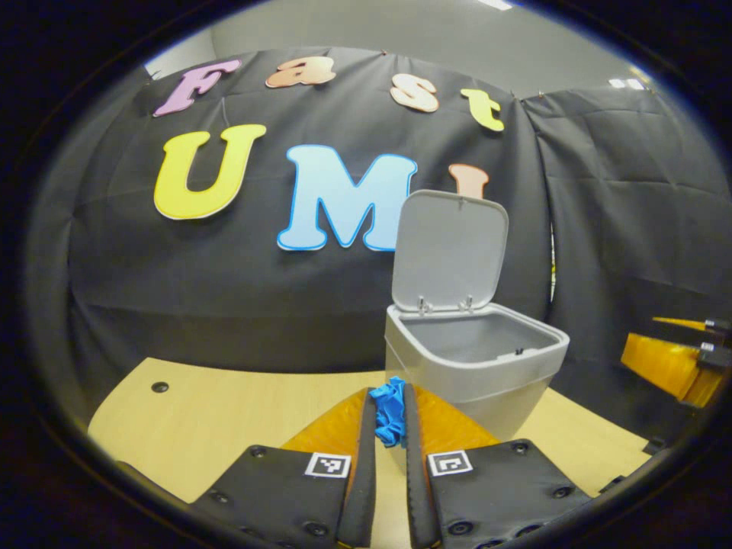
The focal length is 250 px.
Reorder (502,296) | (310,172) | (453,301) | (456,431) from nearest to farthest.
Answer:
(456,431)
(453,301)
(310,172)
(502,296)

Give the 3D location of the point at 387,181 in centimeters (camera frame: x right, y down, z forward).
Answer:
(6.0, -30.9, 66.2)

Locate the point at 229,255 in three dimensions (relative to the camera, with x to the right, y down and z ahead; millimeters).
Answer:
(-366, -61, 582)

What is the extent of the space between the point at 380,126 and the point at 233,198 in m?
0.507

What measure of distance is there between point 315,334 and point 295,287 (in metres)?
0.163

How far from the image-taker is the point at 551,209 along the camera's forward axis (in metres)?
0.806

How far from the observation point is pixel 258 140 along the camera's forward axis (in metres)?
0.556

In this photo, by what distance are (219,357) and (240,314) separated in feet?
0.618

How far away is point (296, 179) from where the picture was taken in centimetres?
60.0

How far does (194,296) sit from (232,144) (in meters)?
0.503

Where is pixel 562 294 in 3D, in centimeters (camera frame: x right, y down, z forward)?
(79.8, 8.8, 75.8)

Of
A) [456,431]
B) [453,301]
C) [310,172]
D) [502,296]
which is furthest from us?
[502,296]

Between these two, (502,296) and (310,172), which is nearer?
(310,172)

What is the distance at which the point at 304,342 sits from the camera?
2.186ft

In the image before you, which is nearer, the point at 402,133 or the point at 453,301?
the point at 453,301

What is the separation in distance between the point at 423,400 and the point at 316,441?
0.211 feet

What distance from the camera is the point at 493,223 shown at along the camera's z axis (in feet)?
1.351

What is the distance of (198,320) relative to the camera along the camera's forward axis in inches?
22.69

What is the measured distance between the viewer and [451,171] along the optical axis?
0.711 meters

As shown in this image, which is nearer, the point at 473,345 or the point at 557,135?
the point at 473,345

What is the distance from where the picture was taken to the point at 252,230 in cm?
59.1

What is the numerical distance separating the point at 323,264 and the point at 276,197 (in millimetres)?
247

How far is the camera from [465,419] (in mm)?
88
